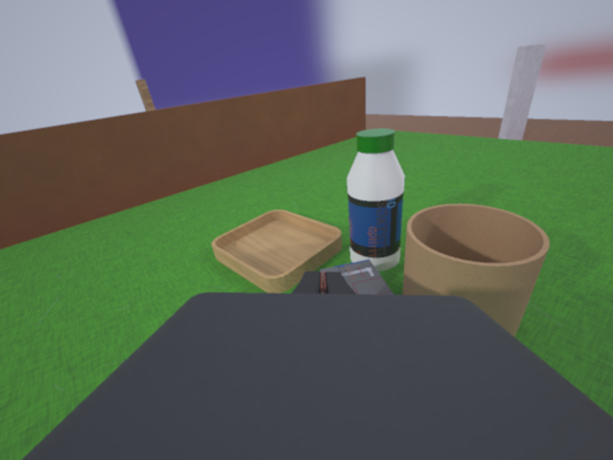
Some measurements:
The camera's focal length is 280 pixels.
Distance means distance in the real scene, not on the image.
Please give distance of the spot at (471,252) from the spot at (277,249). 18.3 centimeters.
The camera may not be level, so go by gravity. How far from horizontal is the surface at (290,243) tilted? 0°.
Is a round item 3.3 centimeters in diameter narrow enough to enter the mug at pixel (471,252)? Yes.
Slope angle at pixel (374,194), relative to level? 90°.
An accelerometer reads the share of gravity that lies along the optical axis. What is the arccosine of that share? 61°.
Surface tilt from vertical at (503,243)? 0°.
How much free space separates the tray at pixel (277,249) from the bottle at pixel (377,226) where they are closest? 1.2 centimeters.
